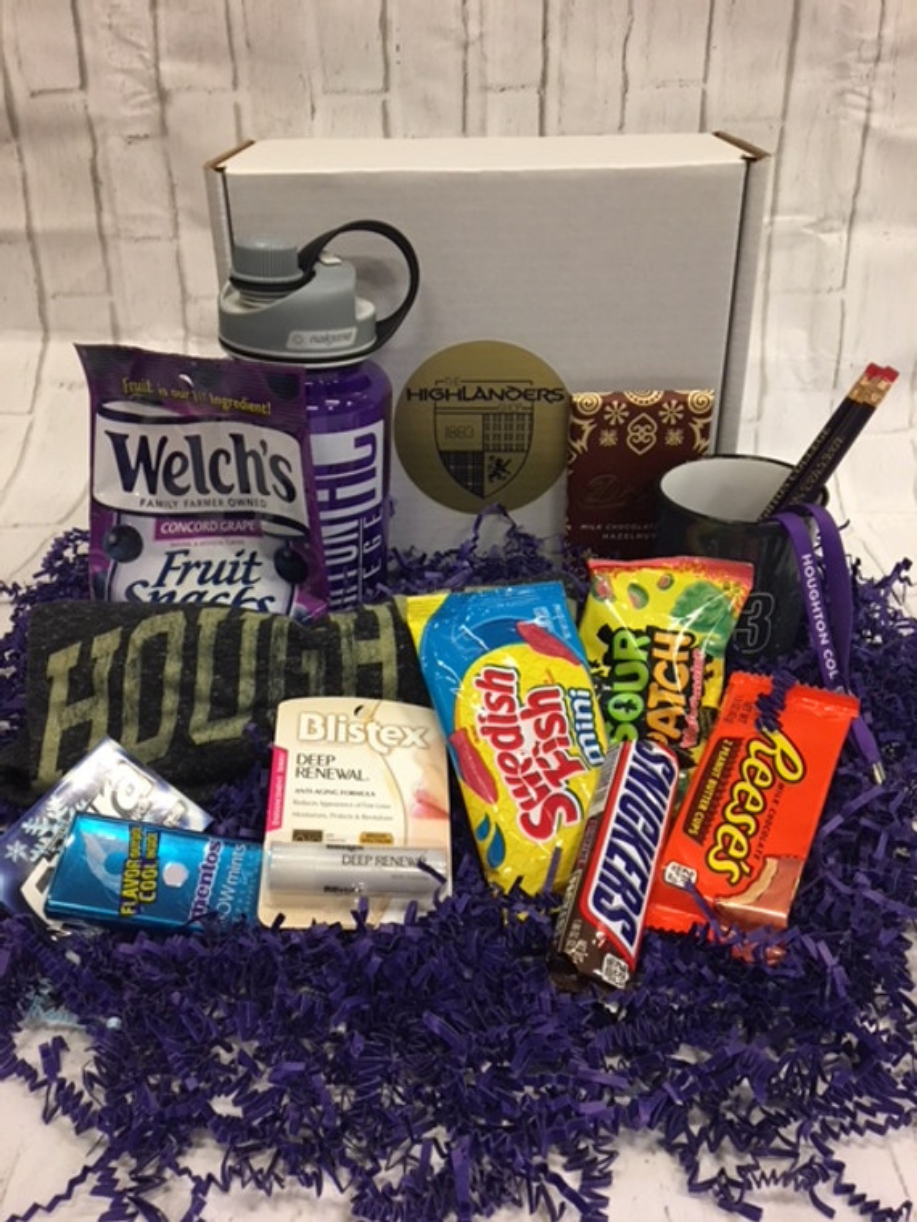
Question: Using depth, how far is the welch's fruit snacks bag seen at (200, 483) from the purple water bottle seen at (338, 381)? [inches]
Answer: 3.5 in.

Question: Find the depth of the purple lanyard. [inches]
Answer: 36.8 in.

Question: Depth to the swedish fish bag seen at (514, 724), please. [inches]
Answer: 34.1 in.

